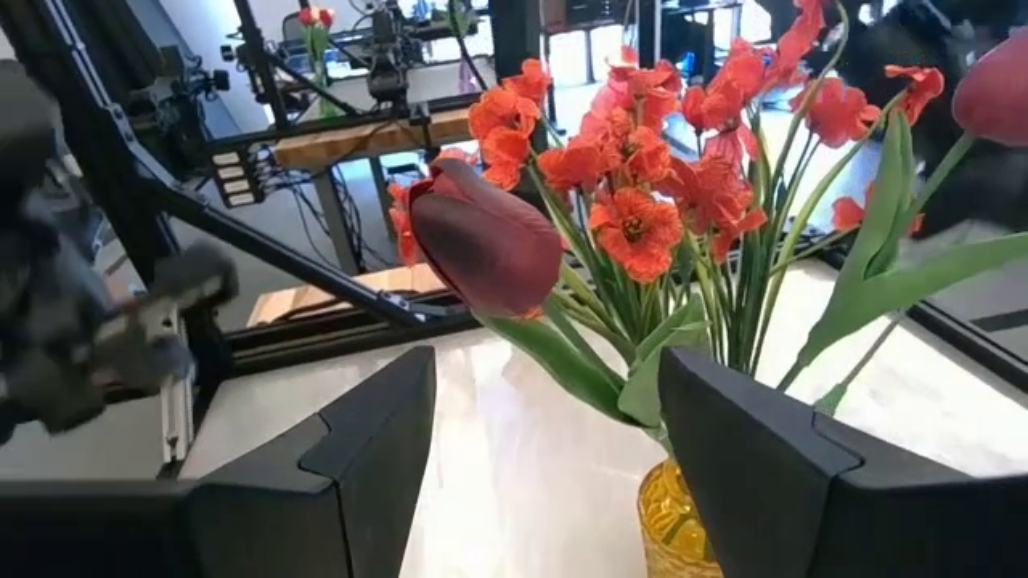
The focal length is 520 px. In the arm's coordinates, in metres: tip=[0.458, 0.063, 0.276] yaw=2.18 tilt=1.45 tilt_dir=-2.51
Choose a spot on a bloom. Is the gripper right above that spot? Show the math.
Bloom: at (487, 240)
Where the gripper would land: below the picture
Error right in the picture ≈ -0.014 m
Error up in the picture ≈ 0.031 m
Picture right, in the arm's axes = (cos(yaw), sin(yaw)) = (cos(2.18), sin(2.18)) = (-0.572, 0.820)
Picture up, in the arm's axes = (-sin(yaw), cos(yaw)) = (-0.820, -0.572)
Move = error right × picture right + error up × picture up = -0.014 × (-0.572, 0.820) + 0.031 × (-0.820, -0.572) = (-0.017, -0.029) m
Goal = tip + move = (0.458, 0.063) + (-0.017, -0.029) = (0.441, 0.034) m
Length of the move = √((-0.017)² + (-0.029)²) = 0.034 m
Lined up (within 0.02 m)? 0.034 ≥ 0.02, so no
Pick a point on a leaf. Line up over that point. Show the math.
Leaf: at (683, 328)
Where the gripper would land: below the picture
Error right in the picture ≈ 0.043 m
Error up in the picture ≈ 0.064 m
Picture right, in the arm's axes = (cos(yaw), sin(yaw)) = (cos(2.18), sin(2.18)) = (-0.572, 0.820)
Picture up, in the arm's axes = (-sin(yaw), cos(yaw)) = (-0.820, -0.572)
Move = error right × picture right + error up × picture up = 0.043 × (-0.572, 0.820) + 0.064 × (-0.820, -0.572) = (-0.077, -0.001) m
Goal = tip + move = (0.458, 0.063) + (-0.077, -0.001) = (0.381, 0.062) m
Length of the move = √((-0.077)² + (-0.001)²) = 0.077 m
Lined up to begin with (within 0.02 m)? 0.077 ≥ 0.02, so no
